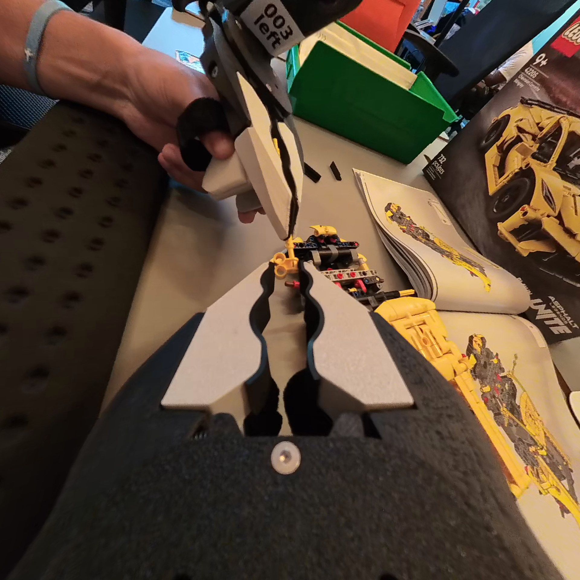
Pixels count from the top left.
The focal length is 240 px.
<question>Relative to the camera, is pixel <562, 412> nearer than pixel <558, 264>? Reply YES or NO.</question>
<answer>YES</answer>
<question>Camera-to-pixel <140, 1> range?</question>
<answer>885 millimetres</answer>
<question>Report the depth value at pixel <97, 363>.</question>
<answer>138 millimetres</answer>
